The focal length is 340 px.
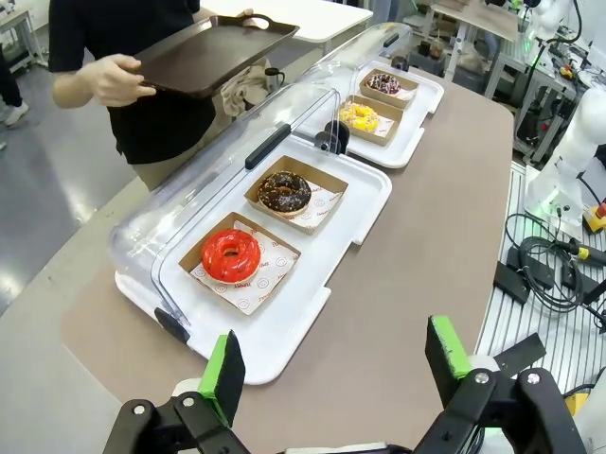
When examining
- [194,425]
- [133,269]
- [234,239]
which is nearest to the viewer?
[194,425]

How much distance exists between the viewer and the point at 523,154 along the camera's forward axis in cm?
222.3

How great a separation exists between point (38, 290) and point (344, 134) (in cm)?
164.6

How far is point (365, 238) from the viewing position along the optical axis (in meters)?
0.58

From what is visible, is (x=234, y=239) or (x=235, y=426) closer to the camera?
(x=235, y=426)

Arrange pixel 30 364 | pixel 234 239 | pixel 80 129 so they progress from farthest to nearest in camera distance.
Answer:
pixel 80 129 > pixel 30 364 > pixel 234 239

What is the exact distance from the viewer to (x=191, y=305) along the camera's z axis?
19.02 inches

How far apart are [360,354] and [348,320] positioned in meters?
0.06

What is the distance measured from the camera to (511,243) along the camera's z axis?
78.1cm

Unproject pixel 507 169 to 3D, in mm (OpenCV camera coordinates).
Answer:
(503, -152, 731)

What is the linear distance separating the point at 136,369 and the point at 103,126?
90.30 inches

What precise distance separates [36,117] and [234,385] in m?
3.25

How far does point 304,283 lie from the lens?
519 mm

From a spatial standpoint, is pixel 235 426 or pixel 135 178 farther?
pixel 135 178

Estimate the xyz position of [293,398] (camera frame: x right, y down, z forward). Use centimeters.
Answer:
(-1.2, 22.4, 42.3)

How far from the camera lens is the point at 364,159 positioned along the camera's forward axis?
70.4 cm

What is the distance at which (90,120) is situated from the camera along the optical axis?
2.17 meters

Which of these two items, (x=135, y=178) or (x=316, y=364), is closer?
(x=316, y=364)

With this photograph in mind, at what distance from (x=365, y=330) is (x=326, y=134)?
36.8cm

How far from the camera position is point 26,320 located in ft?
4.10

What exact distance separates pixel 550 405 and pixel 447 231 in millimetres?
578

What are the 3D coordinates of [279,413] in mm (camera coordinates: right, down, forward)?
(-30, 241, 411)

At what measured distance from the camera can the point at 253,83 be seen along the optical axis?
1.68 metres
